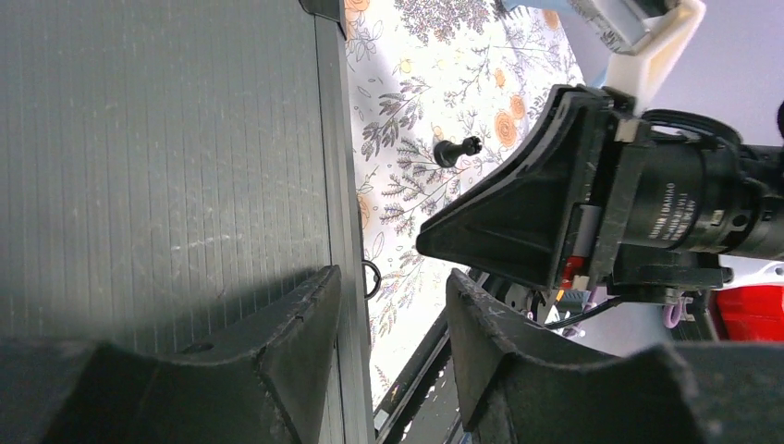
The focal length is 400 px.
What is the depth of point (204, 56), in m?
0.129
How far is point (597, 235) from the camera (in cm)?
19.0
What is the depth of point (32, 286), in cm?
9.5
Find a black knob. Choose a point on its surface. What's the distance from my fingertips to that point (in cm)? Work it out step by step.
Where the fingertips would meet: pixel (388, 276), depth ~ 14.9 cm
Black knob: pixel (447, 152), depth ~ 33.8 cm
Ahead = object depth - fingertip depth = 33.8 - 14.9 = 18.9 cm
Right of the fingertips ~ 4.8 cm
Down from the fingertips ~ -8.1 cm
Total distance = sqrt(ahead**2 + right**2 + down**2) = sqrt(18.9**2 + 4.8**2 + (-8.1)**2) = 21.1 cm
